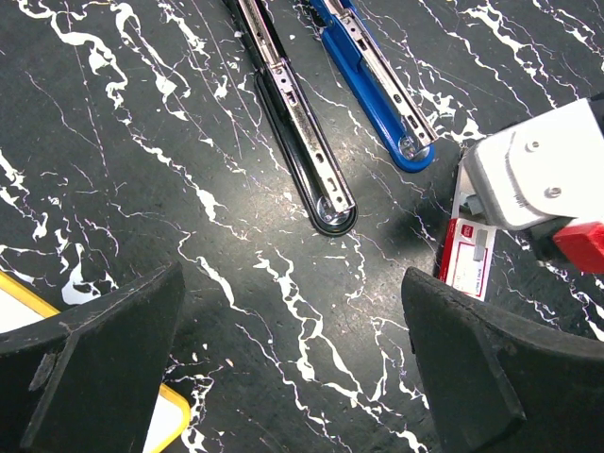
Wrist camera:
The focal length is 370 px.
Operator: Check if pixel (181, 155) is closer to camera than pixel (501, 328).
Robot: No
Operator: How far into the scene is pixel (278, 393), counting from the camera?
Robot: It's roughly 306mm from the lens.
Operator: How far is pixel (393, 23) to pixel (583, 293)?
Robot: Roughly 307mm.
Operator: depth of pixel (164, 126)
Robot: It's 317mm away.
Operator: I want to know how far pixel (83, 93) is from pixel (278, 393).
Robot: 302mm or so.
Operator: distance pixel (181, 155) and pixel (501, 328)
Robot: Approximately 287mm.
